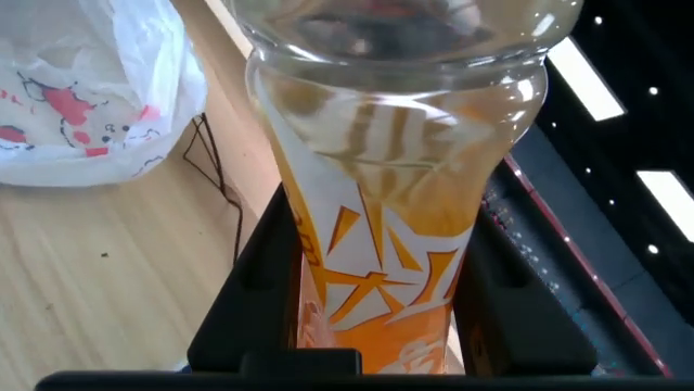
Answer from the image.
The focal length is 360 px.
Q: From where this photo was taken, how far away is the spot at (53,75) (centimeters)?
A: Approx. 37.1cm
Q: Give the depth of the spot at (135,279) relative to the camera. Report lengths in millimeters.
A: Approx. 311mm
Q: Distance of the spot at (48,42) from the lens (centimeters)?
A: Approx. 38.1cm
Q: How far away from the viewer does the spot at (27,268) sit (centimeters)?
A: Approx. 24.2cm
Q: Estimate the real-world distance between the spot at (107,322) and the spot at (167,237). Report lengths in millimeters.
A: Approx. 127mm
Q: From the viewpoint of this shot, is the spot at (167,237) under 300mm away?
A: Nope
